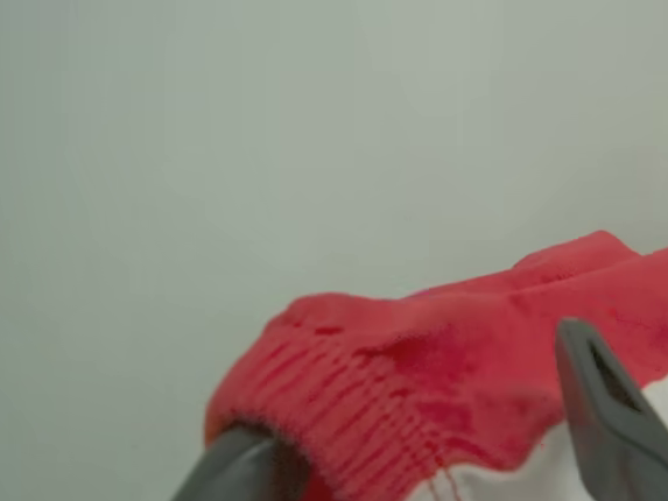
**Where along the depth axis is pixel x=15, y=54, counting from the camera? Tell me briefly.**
About 0.514 m from the camera.

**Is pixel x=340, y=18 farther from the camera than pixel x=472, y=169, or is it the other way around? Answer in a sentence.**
Pixel x=472, y=169 sits farther back.

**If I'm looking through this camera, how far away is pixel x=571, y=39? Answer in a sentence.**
The depth is 0.799 m.

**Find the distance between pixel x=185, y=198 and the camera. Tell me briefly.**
Somewhere near 0.614 m.

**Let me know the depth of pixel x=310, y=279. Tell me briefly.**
About 0.714 m from the camera.

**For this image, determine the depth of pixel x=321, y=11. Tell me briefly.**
Depth: 0.620 m.

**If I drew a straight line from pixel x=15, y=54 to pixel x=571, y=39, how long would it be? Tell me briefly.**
Straight line: 0.682 m.

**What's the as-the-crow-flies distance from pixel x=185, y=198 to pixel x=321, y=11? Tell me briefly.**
Estimated: 0.241 m.

